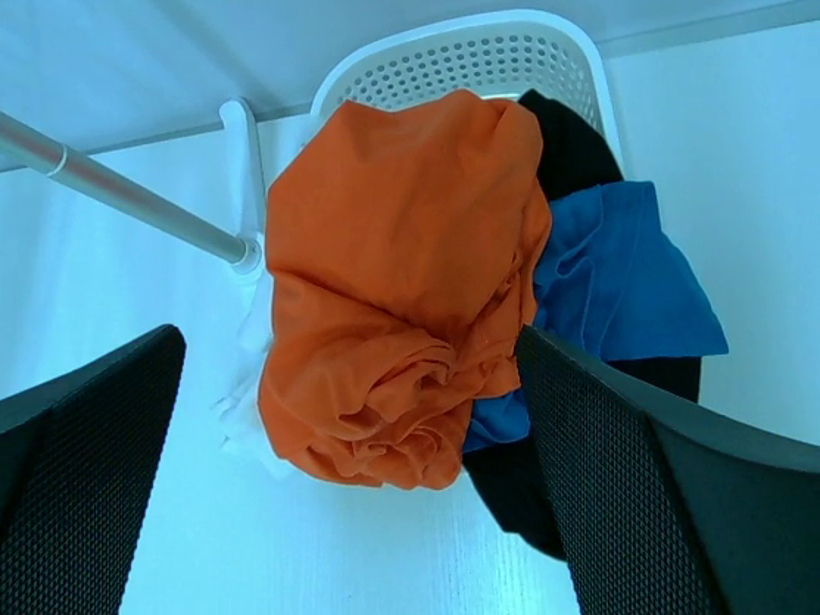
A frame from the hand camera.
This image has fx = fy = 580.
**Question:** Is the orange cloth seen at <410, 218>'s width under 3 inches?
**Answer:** no

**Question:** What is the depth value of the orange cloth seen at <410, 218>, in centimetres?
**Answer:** 34.7 centimetres

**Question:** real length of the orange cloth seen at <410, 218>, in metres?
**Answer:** 0.257 metres

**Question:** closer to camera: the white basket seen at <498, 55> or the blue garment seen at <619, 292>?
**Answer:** the blue garment

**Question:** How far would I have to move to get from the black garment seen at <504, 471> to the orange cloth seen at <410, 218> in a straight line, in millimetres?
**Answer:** 172 millimetres

